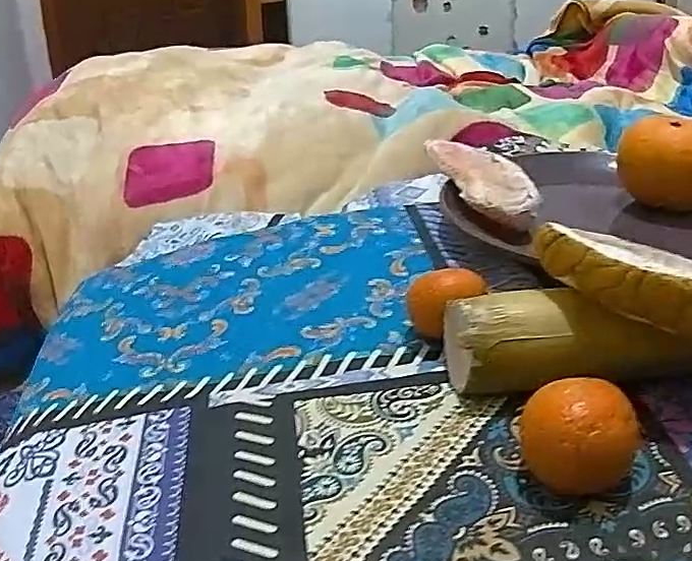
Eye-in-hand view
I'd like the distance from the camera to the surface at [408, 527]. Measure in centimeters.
16.9

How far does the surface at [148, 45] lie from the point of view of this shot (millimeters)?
2497

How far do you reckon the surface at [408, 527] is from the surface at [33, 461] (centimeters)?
14.9

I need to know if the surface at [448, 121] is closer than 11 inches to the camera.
nope

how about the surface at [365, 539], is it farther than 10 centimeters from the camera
yep

